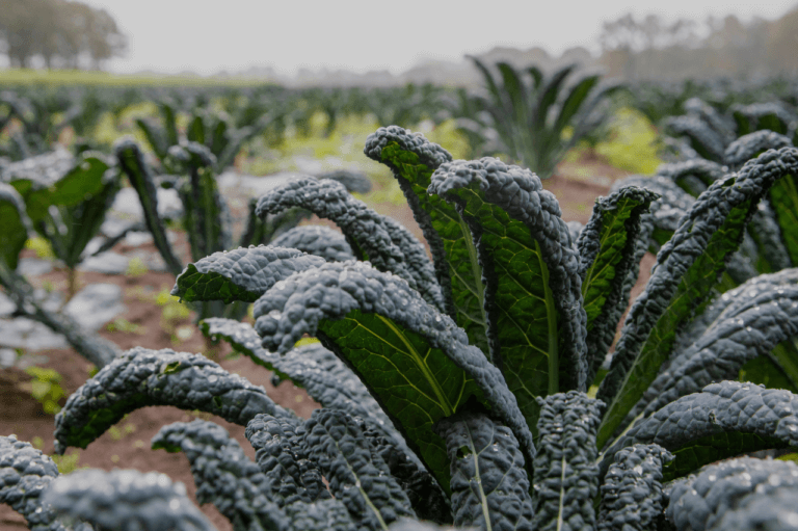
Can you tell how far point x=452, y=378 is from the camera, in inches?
19.0
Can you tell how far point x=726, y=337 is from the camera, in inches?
21.1
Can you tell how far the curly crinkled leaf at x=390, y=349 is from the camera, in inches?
18.5
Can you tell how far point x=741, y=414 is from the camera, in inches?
17.8
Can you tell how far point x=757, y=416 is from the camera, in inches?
17.4
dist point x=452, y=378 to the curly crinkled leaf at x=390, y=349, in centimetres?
6.0
